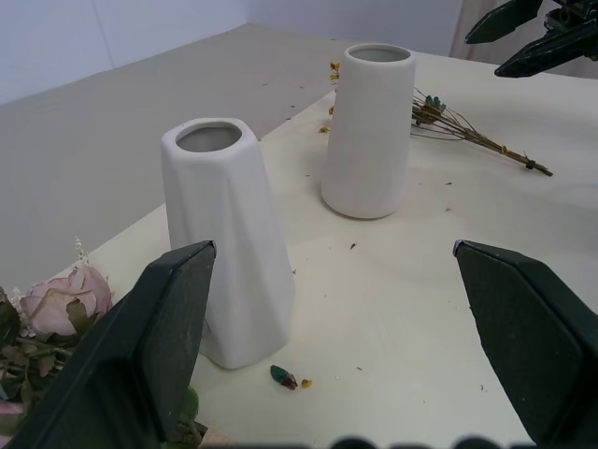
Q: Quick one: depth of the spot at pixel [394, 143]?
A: Approx. 11 inches.
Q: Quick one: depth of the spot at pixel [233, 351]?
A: Approx. 8 inches.
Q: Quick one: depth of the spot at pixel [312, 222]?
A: Approx. 14 inches.
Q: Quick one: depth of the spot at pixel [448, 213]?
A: Approx. 14 inches.
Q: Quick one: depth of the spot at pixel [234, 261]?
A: Approx. 7 inches.
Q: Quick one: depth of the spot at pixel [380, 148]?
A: Approx. 11 inches.
